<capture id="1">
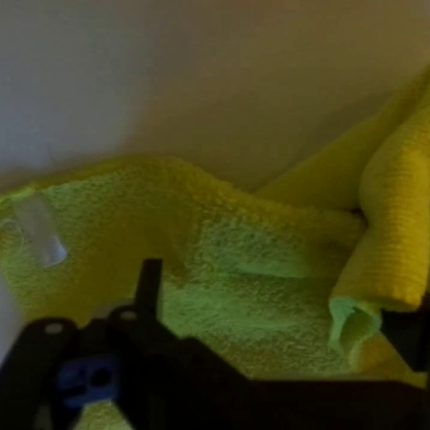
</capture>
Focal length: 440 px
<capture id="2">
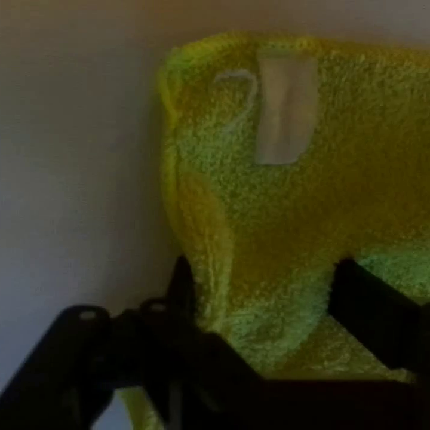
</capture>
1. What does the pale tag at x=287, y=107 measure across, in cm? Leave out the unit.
2.1
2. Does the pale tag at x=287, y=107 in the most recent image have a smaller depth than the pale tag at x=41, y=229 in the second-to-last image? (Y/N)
Y.
